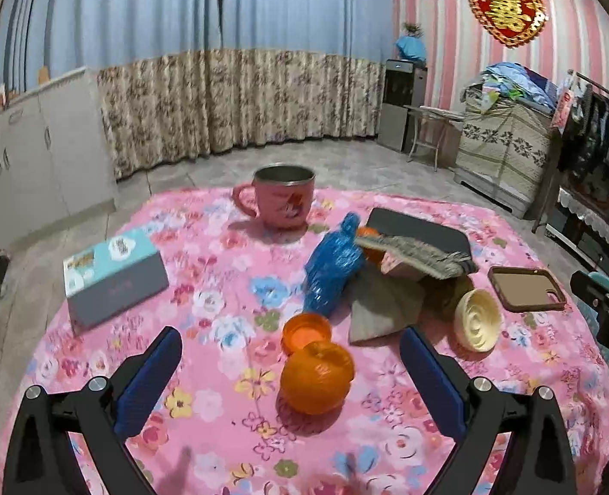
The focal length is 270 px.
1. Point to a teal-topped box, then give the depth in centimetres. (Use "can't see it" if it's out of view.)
x=115, y=273, 19.9 centimeters
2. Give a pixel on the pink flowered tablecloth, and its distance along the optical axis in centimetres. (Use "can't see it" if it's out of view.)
x=220, y=403, 16.0 centimeters
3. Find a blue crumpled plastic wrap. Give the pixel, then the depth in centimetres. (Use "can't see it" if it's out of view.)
x=332, y=269, 22.1 centimeters
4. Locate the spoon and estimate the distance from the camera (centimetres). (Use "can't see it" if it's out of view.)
can't see it
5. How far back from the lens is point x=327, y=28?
It's about 192.7 centimeters away.
